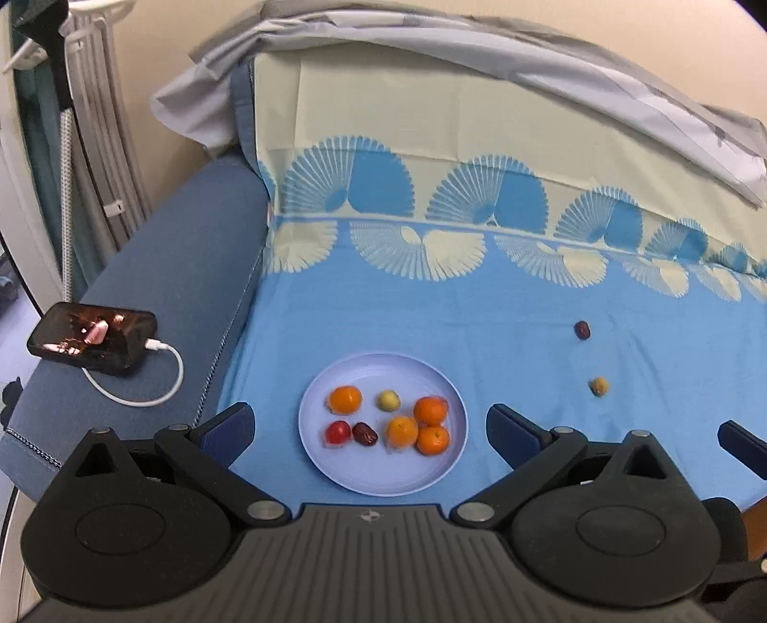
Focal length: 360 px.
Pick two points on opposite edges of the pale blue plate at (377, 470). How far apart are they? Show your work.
Actual size ≈ 19.9 cm
Opposite edges: (298, 425), (467, 425)
Apparent size = 467 − 298 = 169 px
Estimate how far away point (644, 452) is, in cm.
7.3
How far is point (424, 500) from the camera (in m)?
0.352
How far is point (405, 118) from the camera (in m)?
0.597
